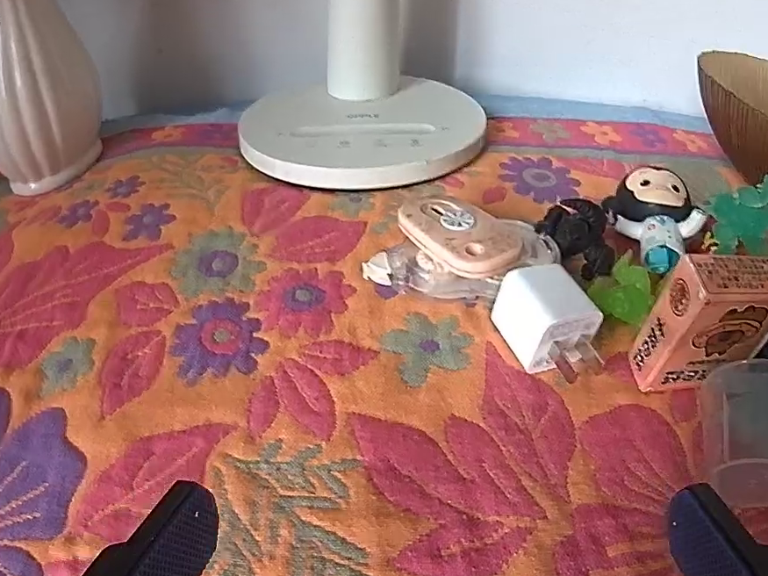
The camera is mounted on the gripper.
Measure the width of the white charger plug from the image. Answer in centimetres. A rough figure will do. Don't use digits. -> Three centimetres
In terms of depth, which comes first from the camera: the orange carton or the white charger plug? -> The orange carton
